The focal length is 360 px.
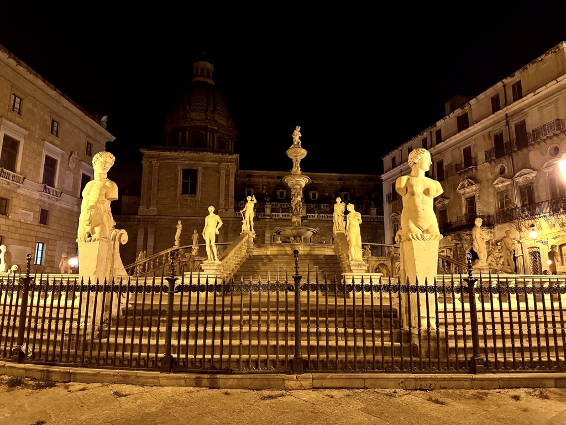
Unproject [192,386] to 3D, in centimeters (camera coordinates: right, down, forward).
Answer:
(-126, 243, 506)

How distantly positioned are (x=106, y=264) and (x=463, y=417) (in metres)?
6.94

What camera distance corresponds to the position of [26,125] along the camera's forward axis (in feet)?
77.6

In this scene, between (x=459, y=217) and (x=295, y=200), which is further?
(x=459, y=217)

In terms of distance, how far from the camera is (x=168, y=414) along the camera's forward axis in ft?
13.5

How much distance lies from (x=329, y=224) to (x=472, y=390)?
3524 centimetres

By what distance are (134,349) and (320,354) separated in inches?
125

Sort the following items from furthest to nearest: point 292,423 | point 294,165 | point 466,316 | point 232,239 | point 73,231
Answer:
point 232,239, point 73,231, point 294,165, point 466,316, point 292,423

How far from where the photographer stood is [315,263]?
16.0 meters

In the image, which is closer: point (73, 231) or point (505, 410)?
point (505, 410)

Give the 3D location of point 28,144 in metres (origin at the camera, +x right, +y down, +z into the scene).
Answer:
(-16.65, -4.43, 23.69)

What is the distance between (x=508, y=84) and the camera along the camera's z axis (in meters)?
26.0

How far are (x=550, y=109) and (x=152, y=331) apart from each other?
86.9 feet

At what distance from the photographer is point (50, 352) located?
257 inches

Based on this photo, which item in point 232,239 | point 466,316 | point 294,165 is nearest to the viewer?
point 466,316

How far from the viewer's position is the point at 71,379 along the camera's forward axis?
5.34m

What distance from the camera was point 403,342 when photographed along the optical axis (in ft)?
20.8

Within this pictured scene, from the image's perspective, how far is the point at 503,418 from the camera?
13.3 feet

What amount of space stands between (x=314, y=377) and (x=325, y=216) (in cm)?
3589

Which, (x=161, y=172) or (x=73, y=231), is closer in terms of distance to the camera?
(x=73, y=231)

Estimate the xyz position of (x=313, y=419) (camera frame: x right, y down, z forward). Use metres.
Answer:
(0.33, 2.28, 3.98)

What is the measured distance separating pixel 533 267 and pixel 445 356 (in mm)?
21876

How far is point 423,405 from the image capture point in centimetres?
442
